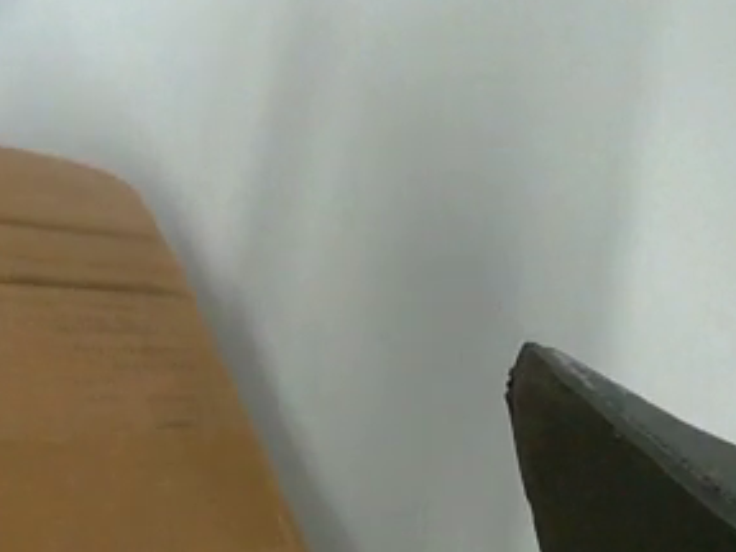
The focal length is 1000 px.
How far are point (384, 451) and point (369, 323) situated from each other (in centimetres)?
5.5

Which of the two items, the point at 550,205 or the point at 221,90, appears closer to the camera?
the point at 550,205

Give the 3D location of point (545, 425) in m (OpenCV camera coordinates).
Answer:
(0.024, 0.020, 0.140)

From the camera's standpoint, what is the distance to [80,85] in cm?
53.0

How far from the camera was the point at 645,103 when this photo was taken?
0.421 metres

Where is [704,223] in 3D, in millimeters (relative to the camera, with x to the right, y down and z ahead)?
(128, -21, 398)

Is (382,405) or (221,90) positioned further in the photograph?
(221,90)

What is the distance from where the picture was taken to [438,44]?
1.509ft

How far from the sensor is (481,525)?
38.7cm

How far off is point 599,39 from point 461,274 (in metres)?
0.116

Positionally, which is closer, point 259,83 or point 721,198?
point 721,198

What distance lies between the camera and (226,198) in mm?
478

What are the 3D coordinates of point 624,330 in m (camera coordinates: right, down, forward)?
(0.098, 0.020, 0.395)

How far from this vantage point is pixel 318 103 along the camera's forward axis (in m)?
0.474

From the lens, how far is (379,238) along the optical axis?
1.450 ft

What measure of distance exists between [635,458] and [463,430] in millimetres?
296

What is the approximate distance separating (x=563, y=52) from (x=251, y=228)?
0.157 meters

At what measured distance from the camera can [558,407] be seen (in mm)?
134

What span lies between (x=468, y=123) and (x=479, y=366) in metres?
0.108

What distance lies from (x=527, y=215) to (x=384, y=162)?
7.0 centimetres

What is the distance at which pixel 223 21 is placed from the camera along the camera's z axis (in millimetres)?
507
